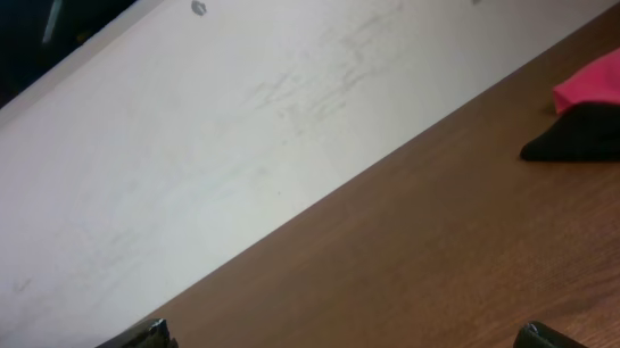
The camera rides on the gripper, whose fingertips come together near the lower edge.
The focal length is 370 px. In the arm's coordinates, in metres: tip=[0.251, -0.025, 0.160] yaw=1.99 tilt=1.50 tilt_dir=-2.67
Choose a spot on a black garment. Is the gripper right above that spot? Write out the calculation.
Black garment: pixel (619, 134)
Going straight down, the gripper lands: below the picture
Gap right in the picture: about 0.193 m
Gap up in the picture: about 0.258 m
Picture right, in the arm's axes = (cos(yaw), sin(yaw)) = (cos(1.99), sin(1.99)) = (-0.407, 0.913)
Picture up, in the arm's axes = (-sin(yaw), cos(yaw)) = (-0.913, -0.407)
Move = gap right * picture right + gap up * picture up = 0.193 * (-0.407, 0.913) + 0.258 * (-0.913, -0.407) = (-0.314, 0.071) m
Target = tip + move = (0.251, -0.025) + (-0.314, 0.071) = (-0.063, 0.046) m
Distance to move = sqrt((-0.314)^2 + 0.071^2) = 0.322 m
Lined up (within 0.02 m)? 0.322 >= 0.02, so no
